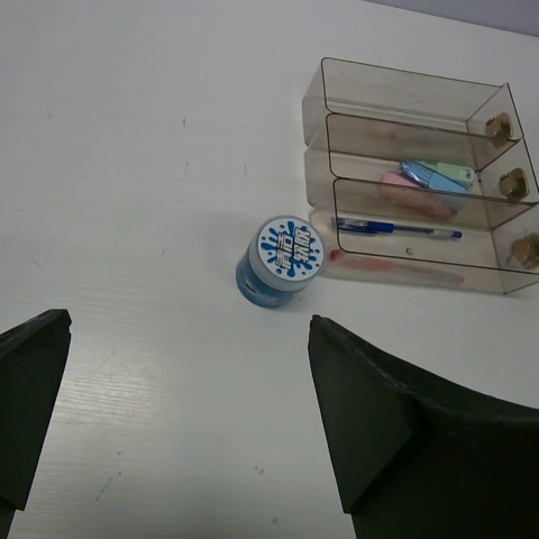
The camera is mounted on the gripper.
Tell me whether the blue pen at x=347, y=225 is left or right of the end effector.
Right

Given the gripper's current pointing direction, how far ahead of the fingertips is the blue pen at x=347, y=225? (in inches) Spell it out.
Ten inches

